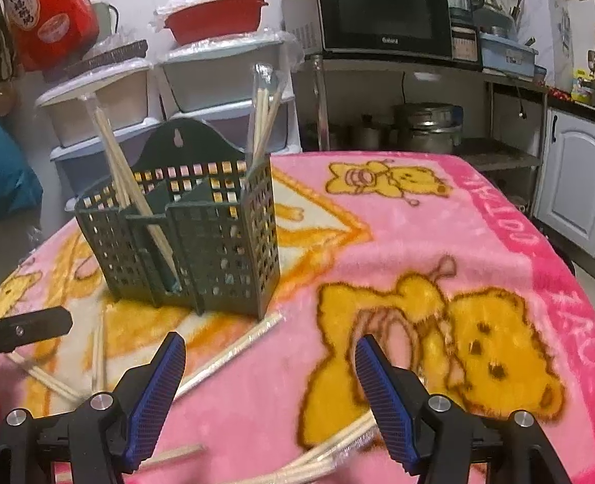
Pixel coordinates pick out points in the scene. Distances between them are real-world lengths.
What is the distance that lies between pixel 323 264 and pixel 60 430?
0.893 ft

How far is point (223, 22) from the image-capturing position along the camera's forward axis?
666 mm

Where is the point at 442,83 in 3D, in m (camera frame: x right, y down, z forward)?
(0.712, -0.766, 1.270)

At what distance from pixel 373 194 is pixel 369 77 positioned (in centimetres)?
95.0

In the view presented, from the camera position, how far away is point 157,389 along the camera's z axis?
0.274ft

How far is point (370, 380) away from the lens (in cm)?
10.1

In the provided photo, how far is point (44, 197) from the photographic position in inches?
36.89

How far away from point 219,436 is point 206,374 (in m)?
0.052

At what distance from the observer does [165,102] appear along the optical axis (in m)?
0.741

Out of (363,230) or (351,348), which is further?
(363,230)

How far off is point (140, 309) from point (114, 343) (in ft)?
0.157

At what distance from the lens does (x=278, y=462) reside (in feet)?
0.501

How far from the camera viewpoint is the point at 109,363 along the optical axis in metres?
0.221

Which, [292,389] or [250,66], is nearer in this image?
[292,389]

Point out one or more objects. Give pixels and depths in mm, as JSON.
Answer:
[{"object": "fuzzy pink blanket-covered counter", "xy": [530, 283], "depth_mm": 258}]

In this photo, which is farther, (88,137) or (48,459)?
(88,137)

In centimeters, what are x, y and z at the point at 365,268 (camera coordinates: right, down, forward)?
(6.7, 2.6, 30.5)

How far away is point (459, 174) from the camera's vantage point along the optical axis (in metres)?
0.535
